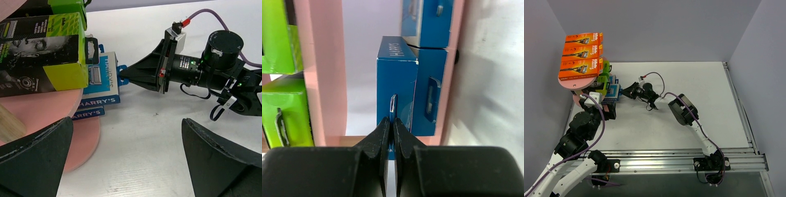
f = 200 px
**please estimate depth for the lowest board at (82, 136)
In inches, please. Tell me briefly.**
Approximately 16.9 in.

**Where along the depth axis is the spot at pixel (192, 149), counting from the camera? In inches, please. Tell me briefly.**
Maybe 4.8 in.

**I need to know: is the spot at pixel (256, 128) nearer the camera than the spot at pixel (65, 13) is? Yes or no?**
No

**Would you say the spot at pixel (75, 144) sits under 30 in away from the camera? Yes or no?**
Yes

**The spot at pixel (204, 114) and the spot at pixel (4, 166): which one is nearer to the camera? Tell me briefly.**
The spot at pixel (4, 166), by the look of it.

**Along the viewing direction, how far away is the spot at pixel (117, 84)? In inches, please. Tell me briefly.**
Estimated at 16.0 in.

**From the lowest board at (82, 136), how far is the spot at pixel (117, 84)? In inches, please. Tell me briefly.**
It's about 5.3 in.

